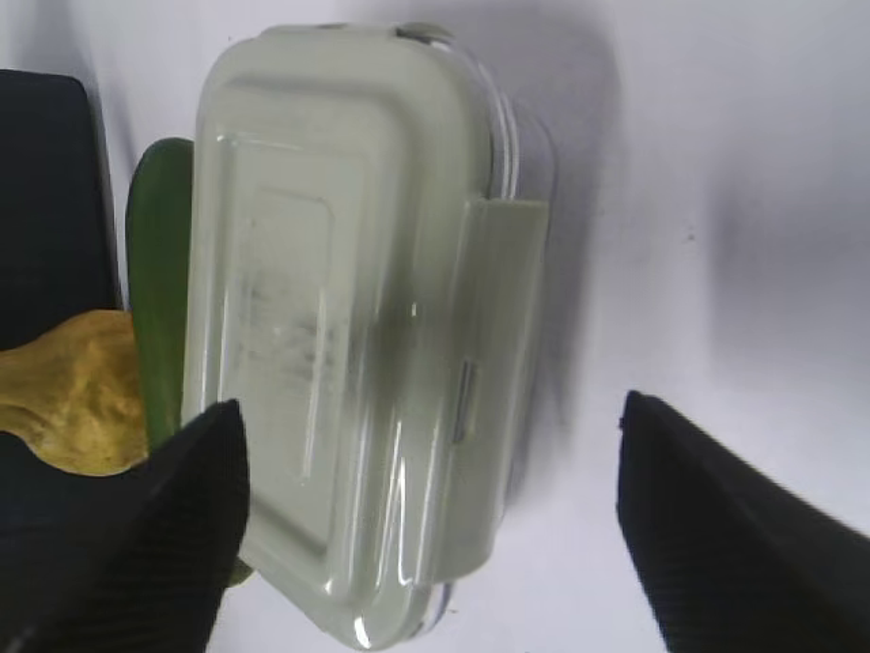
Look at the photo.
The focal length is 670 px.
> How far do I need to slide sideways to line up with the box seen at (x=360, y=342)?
0.014 metres to the left
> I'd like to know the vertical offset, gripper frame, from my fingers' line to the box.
0.007 metres up
